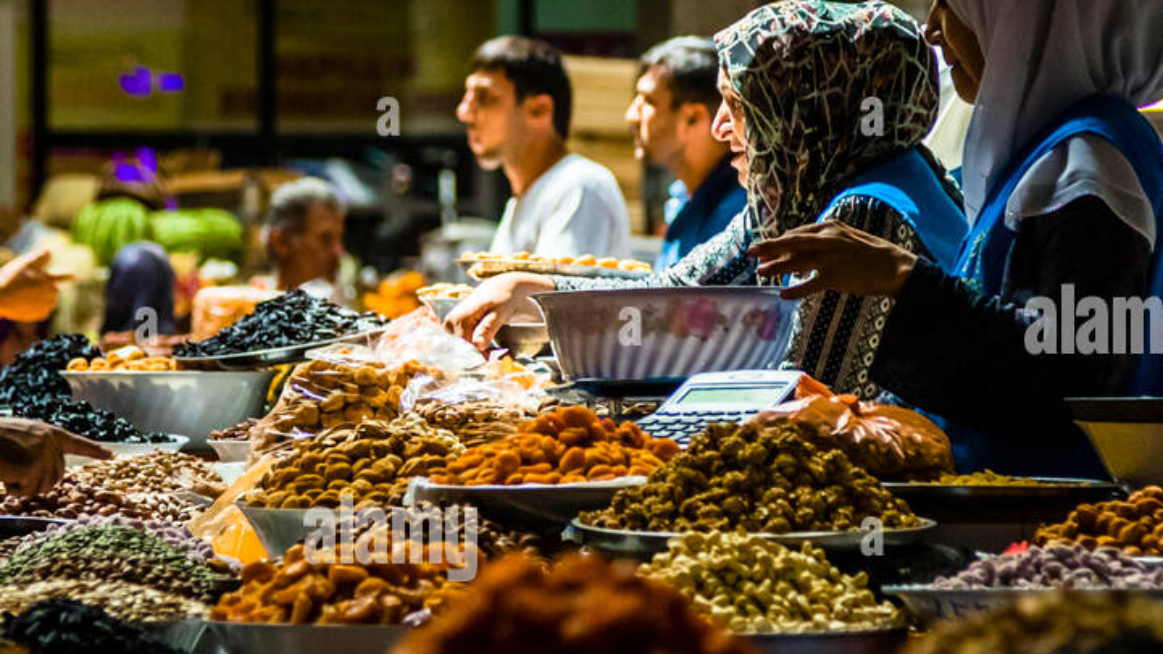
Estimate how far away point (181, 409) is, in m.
4.223
